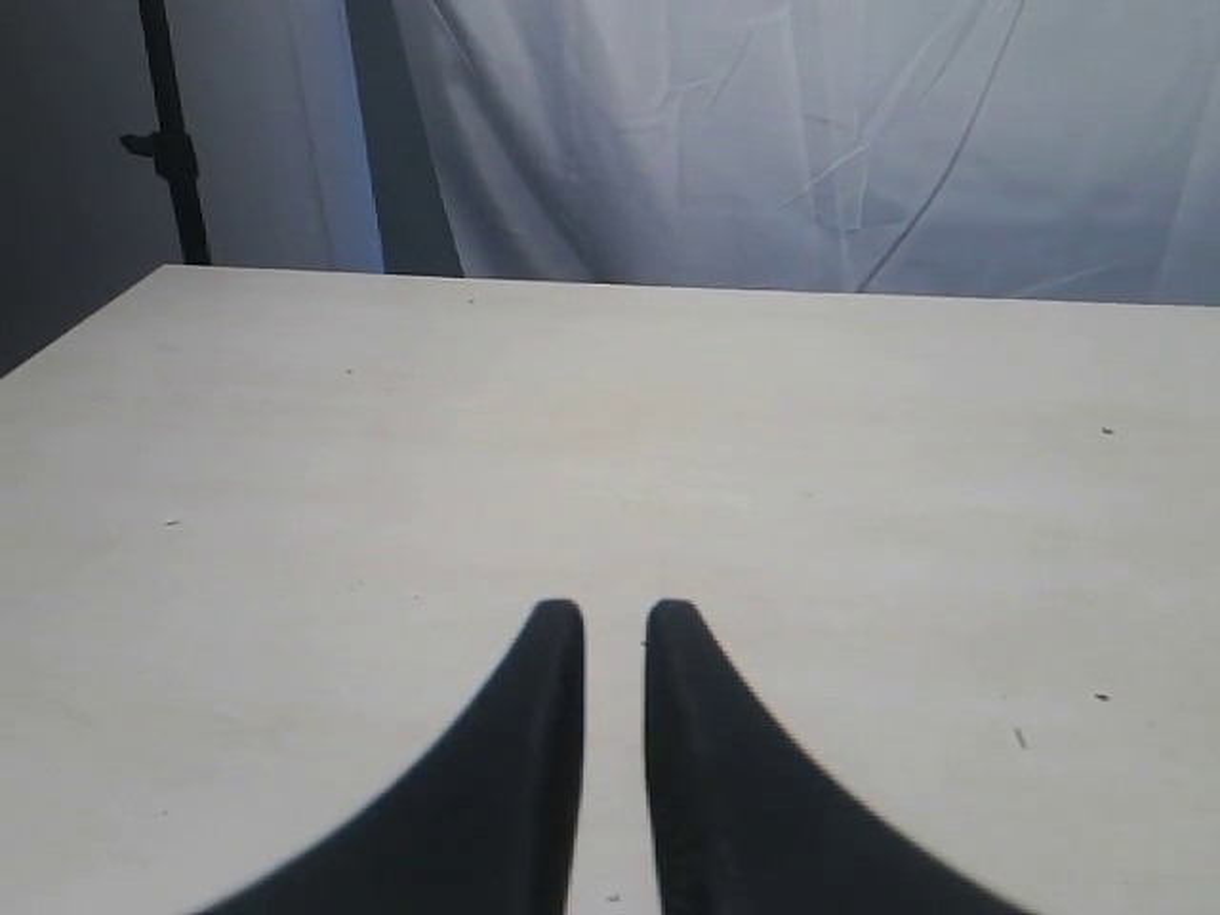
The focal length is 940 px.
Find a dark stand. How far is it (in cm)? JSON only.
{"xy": [172, 132], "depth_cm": 73.7}
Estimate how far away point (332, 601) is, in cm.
39.7
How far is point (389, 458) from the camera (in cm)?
49.2
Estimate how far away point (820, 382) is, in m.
0.56
